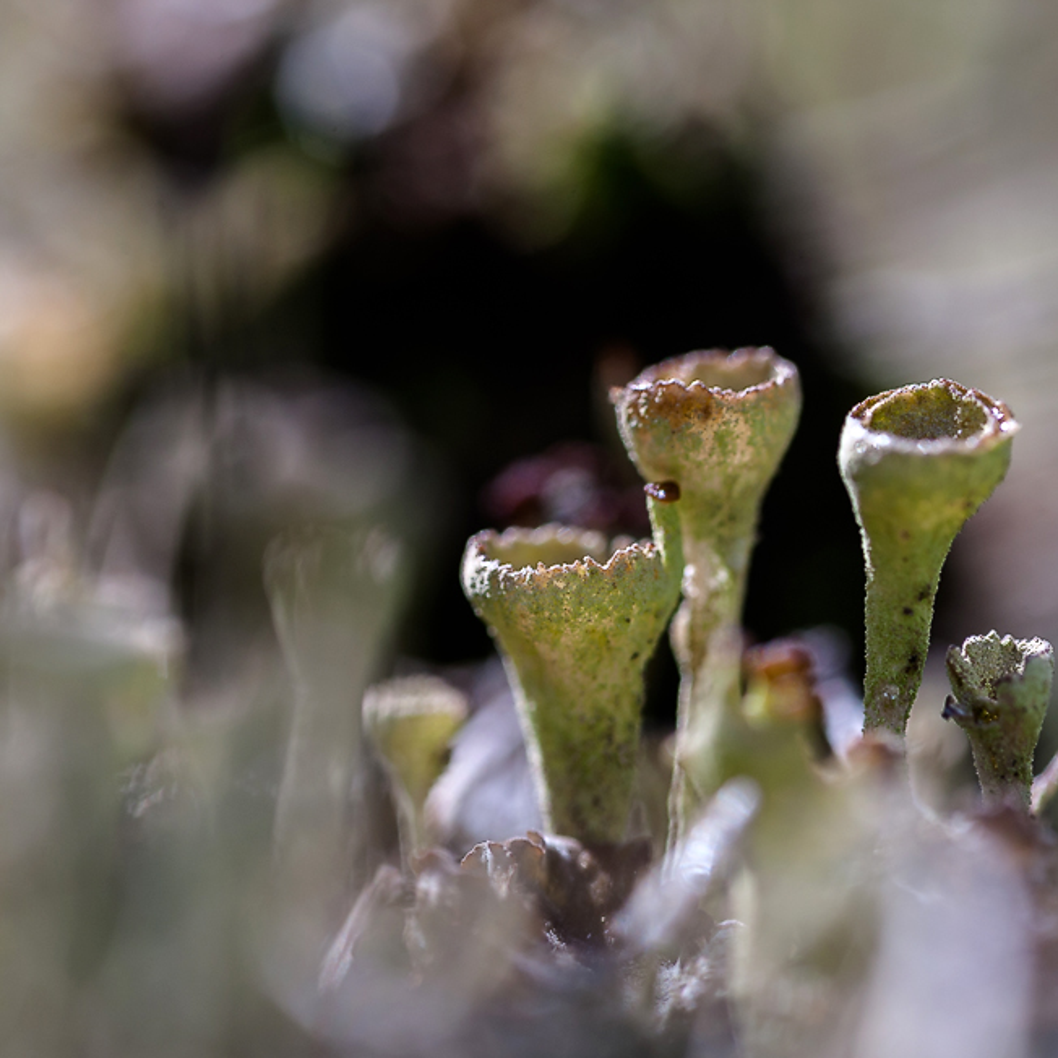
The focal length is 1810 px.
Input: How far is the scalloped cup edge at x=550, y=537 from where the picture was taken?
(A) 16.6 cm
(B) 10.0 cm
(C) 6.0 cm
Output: C
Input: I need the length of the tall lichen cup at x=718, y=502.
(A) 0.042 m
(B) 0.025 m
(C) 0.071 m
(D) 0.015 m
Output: D
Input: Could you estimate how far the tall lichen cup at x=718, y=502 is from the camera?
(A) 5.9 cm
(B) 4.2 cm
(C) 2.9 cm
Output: A
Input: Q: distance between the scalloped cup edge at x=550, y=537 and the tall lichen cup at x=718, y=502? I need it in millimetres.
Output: 6 mm
